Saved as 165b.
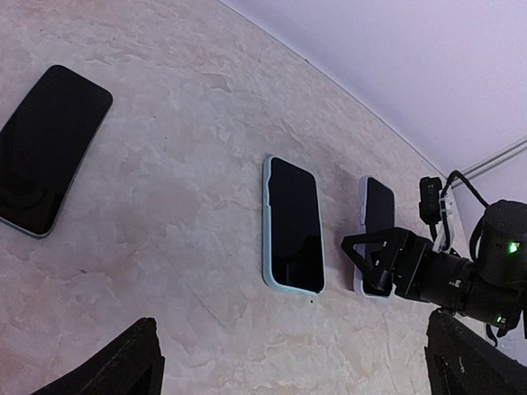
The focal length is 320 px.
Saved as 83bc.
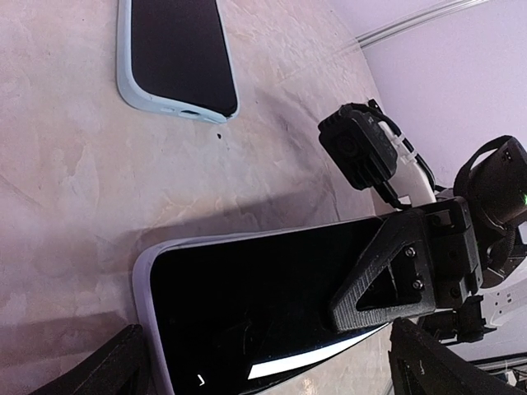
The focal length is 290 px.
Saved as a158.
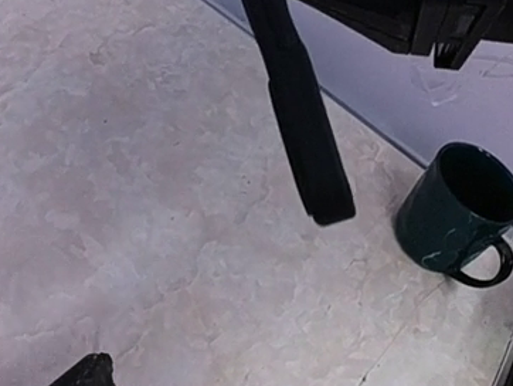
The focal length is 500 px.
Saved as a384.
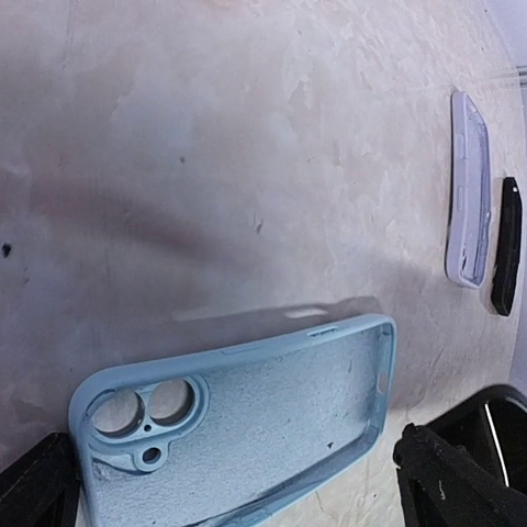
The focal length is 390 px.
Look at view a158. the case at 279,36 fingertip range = 8.7 cm
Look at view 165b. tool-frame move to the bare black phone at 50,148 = left 17.9 cm, then up 2.5 cm, then forward 11.9 cm
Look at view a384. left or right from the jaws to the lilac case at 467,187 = right
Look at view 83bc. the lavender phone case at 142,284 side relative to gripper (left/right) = left
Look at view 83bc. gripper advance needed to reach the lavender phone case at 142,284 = 1.1 cm
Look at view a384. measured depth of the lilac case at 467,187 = 26.0 cm
